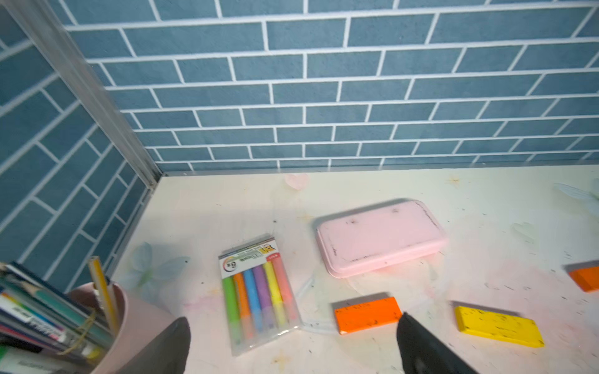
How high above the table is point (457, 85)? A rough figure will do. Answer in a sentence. Point (457, 85) is 16 cm above the table.
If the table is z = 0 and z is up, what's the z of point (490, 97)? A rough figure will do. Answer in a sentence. Measured up from the table, point (490, 97) is at 14 cm.
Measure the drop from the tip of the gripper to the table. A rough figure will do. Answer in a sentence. The tool tip's height over the table is 23 cm.
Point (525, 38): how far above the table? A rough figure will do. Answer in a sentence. Relative to the table, the height of point (525, 38) is 22 cm.
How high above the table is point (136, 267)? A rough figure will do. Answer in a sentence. Point (136, 267) is 0 cm above the table.
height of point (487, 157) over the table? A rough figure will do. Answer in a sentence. Point (487, 157) is 0 cm above the table.
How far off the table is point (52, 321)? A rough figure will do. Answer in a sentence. Relative to the table, the height of point (52, 321) is 13 cm.
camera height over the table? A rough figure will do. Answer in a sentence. The camera is 34 cm above the table.
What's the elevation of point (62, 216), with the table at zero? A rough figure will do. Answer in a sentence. Measured up from the table, point (62, 216) is at 8 cm.
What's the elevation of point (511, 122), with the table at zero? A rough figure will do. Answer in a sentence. Relative to the table, the height of point (511, 122) is 8 cm.
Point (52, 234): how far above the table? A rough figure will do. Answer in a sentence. Point (52, 234) is 7 cm above the table.
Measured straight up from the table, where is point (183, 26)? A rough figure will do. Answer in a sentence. Point (183, 26) is 25 cm above the table.
